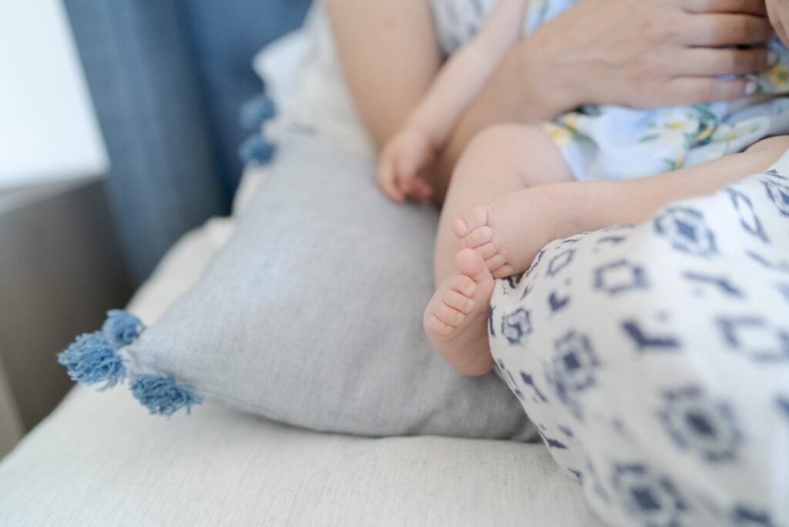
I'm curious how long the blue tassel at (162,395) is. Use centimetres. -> 5.5
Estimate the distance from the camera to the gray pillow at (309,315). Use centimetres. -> 64.8
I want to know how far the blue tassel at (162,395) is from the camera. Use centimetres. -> 62.4
